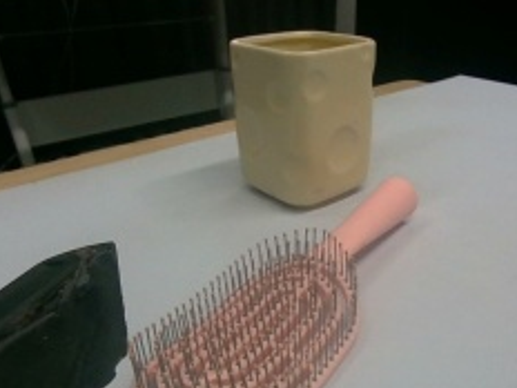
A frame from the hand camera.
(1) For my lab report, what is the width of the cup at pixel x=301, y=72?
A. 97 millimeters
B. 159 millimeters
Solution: A
